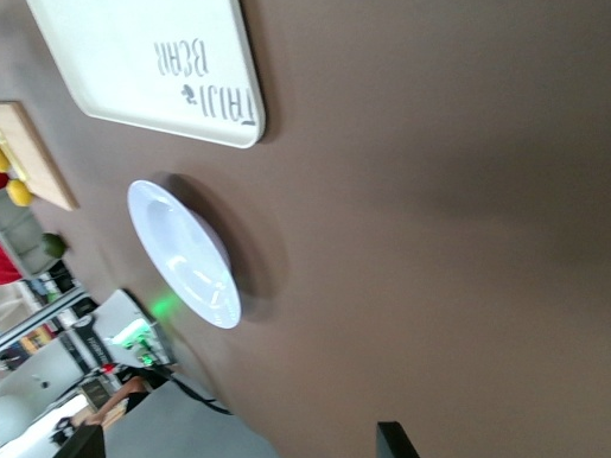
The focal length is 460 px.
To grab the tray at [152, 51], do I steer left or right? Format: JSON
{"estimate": "left"}
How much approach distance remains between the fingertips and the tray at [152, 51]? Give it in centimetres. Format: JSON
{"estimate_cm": 29.0}
